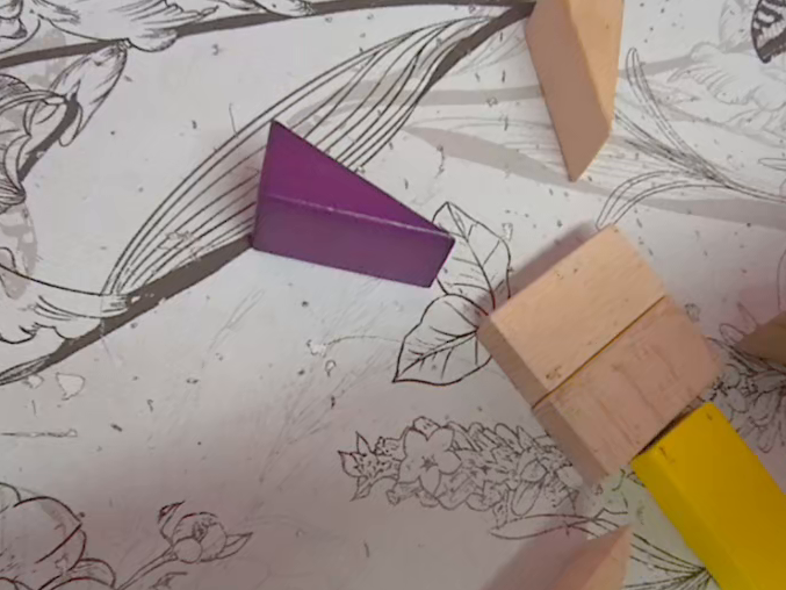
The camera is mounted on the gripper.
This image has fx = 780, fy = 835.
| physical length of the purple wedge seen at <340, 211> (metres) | 0.06 |
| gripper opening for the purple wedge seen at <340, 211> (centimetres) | 3 |
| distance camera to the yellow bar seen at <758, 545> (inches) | 9 |
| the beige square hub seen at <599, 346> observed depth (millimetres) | 247 |
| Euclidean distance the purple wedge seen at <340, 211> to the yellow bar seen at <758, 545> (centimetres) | 16 |
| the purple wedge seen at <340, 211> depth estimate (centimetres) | 22 |
